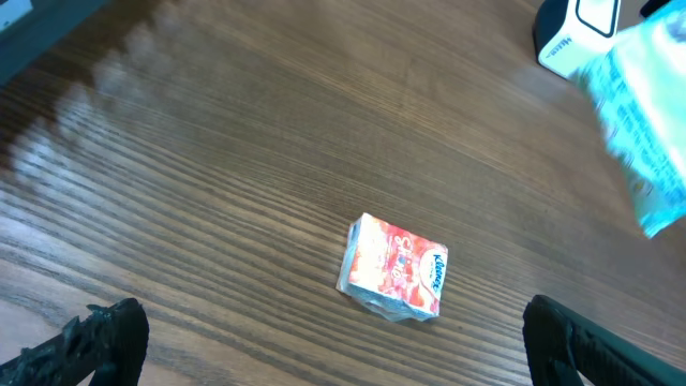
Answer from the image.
Figure out whether pixel (403,87) or pixel (182,245) is nearer the camera. Answer in JSON.
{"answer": "pixel (182,245)"}
Distance between pixel (164,242) and pixel (182,245) please
[meters] No need to be exact. Answer in JSON.
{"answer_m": 0.01}
Report the depth value at pixel (30,61). [meters] No need to be exact. Answer in JSON.
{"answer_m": 0.23}
How much distance separates the camera from pixel (164,242) in meters? No need to be exact. Answer in JSON.
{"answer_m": 0.22}
What distance separates pixel (240,145) from the camera in meters? No need to be exact. Answer in JSON.
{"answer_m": 0.27}
Of the two, pixel (486,128) and pixel (61,227), which one is farther back? Answer in JSON.
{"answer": "pixel (486,128)"}
